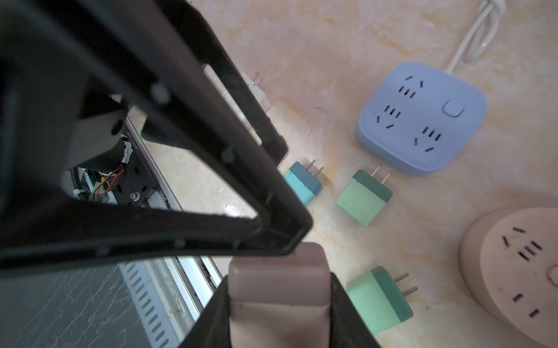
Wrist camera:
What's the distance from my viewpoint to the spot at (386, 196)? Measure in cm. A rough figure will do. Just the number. 20
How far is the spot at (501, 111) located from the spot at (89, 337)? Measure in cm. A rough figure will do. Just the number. 59
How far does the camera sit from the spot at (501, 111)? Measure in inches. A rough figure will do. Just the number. 8
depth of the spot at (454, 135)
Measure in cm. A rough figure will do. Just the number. 19
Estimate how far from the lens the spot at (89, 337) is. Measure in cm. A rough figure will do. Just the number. 28
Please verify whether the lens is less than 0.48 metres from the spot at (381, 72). Yes.
